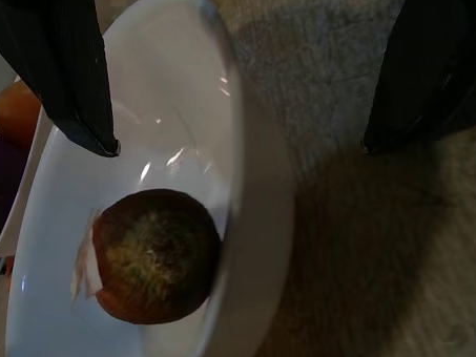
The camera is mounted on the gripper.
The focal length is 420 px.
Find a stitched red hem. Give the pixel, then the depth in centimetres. Not found.
